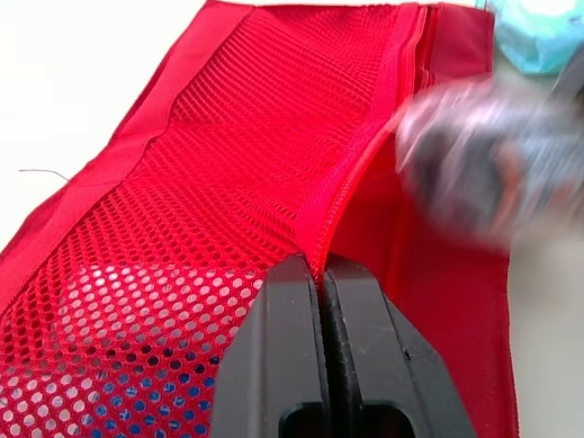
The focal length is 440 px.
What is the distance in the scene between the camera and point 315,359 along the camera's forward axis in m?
0.061

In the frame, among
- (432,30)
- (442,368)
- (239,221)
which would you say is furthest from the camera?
(432,30)

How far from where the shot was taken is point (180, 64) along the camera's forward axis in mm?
242

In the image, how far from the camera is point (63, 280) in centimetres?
13.2

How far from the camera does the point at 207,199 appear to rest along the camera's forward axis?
151mm

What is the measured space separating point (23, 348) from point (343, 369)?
0.099 meters

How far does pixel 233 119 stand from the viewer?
196 millimetres

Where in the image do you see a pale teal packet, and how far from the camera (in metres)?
(545, 16), 0.221 metres

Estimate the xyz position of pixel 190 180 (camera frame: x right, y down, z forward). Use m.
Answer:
(-0.037, -0.014, 0.163)

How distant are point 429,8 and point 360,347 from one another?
0.708ft

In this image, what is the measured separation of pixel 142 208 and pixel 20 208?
0.264 feet

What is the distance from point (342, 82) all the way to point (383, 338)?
0.158m

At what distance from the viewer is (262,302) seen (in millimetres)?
72

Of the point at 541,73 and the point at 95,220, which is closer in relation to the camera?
the point at 95,220

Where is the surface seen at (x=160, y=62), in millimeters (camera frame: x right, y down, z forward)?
(-75, -88, 249)

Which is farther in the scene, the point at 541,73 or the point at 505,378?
the point at 541,73

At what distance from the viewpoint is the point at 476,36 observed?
0.226 meters

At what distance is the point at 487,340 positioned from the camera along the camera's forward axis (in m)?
0.130
